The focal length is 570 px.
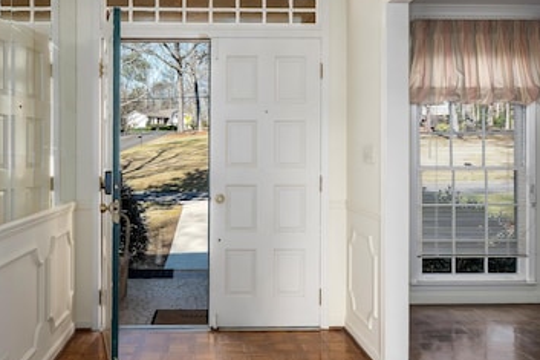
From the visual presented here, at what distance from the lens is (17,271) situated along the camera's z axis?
2829 mm

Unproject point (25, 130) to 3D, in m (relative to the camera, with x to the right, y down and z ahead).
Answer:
(-1.32, -0.26, 2.96)

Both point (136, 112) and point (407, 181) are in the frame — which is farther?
point (136, 112)

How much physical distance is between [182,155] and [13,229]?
3.17m

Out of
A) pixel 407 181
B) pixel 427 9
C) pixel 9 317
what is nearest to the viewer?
pixel 9 317

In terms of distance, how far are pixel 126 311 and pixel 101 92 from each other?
2.01 m

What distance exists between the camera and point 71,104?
3947 millimetres

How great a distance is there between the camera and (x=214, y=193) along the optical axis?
13.9 ft

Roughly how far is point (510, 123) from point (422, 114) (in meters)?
0.81

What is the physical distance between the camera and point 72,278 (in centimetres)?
398

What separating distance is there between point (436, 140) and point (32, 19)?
3.73 m

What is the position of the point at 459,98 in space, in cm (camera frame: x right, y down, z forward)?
(166, -72, 527)

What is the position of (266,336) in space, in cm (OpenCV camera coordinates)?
(-3, 112, 420)

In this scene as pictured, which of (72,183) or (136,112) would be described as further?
(136,112)

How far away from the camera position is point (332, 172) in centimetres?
436

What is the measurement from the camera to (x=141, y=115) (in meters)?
5.48

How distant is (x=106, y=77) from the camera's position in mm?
3952

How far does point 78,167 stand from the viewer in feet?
13.4

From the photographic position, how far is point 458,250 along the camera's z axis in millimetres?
5449

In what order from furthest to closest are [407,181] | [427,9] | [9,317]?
[427,9], [407,181], [9,317]

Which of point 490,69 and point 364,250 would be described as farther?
point 490,69

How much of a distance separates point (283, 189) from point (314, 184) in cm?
23

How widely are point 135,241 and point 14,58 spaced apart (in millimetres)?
3333
